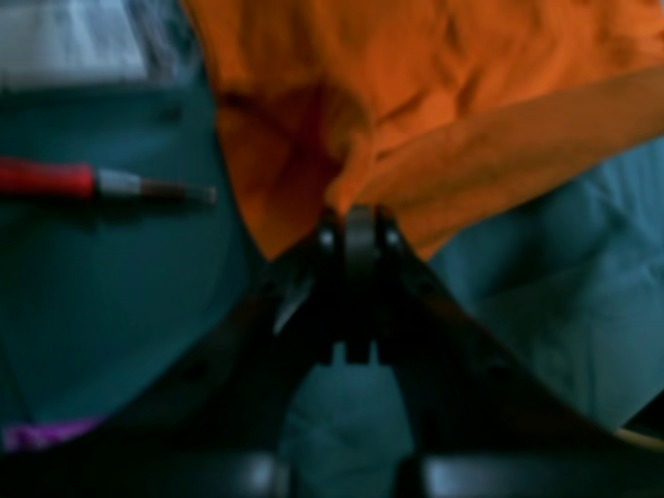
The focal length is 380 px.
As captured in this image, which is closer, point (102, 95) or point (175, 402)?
point (175, 402)

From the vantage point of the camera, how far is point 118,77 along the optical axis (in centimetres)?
20.8

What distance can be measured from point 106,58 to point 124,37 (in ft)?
0.052

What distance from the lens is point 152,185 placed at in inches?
8.63

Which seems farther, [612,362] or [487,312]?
[612,362]

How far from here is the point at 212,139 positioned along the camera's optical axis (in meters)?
0.239

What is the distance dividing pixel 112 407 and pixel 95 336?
0.134 feet

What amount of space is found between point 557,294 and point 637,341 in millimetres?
158

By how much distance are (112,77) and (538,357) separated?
15.68 inches

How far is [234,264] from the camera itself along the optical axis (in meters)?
0.243

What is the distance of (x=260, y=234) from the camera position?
246mm

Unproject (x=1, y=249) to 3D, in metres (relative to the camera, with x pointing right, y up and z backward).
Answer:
(-0.167, 0.000, -0.199)

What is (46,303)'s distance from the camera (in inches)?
8.09

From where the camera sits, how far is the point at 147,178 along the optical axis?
0.224m

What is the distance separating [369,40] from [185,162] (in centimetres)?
14.6

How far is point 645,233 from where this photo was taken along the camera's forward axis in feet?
1.382

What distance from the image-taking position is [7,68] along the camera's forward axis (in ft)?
0.623

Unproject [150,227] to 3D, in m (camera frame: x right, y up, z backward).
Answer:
(-0.105, 0.013, -0.225)

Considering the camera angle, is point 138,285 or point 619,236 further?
point 619,236

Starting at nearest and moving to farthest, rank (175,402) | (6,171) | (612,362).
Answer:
(175,402)
(6,171)
(612,362)

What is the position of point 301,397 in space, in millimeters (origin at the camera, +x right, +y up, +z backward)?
(-20, -102, -259)

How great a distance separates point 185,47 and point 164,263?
0.417ft

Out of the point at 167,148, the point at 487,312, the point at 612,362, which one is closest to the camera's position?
the point at 167,148
